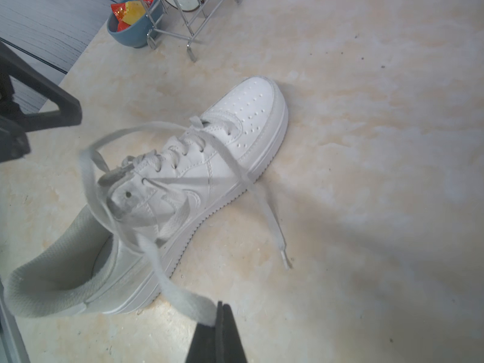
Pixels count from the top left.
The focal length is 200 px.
For alignment with the shoe, the direction of travel is left.
Distance from the fingertips to the blue bowl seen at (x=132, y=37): 17.3 inches.
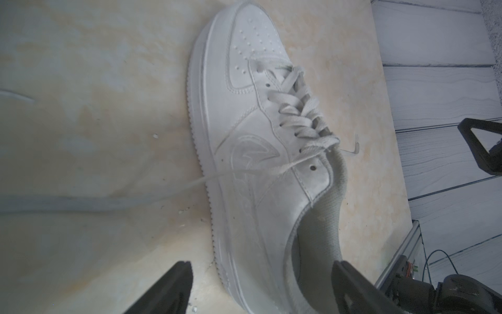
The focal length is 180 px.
Distance from the fingertips to the shoe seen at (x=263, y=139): 3.1 inches.
